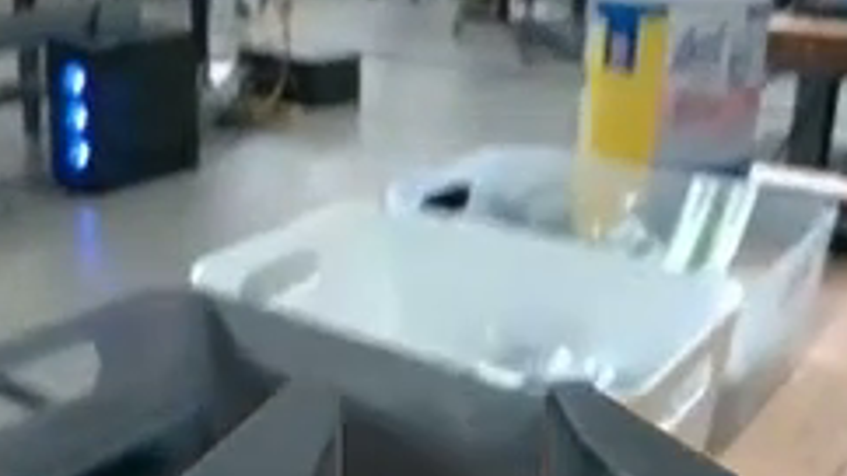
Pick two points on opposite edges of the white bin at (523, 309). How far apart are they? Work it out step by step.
Actual span ≈ 20.4 cm
Edge pixels: (270, 232), (712, 367)
Span in the image = √((712 − 270)² + (367 − 232)²) = 462 px
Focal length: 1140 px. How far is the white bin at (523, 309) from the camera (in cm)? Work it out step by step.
Depth = focal length × actual span / span in the image = 1140 × 20.4 / 462 = 50.3 cm
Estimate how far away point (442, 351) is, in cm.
55.0
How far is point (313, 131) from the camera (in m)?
4.373
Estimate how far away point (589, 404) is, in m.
0.100
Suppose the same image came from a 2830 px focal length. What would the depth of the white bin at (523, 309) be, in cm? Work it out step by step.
Depth = focal length × actual span / span in the image = 2830 × 20.4 / 462 = 125.0 cm
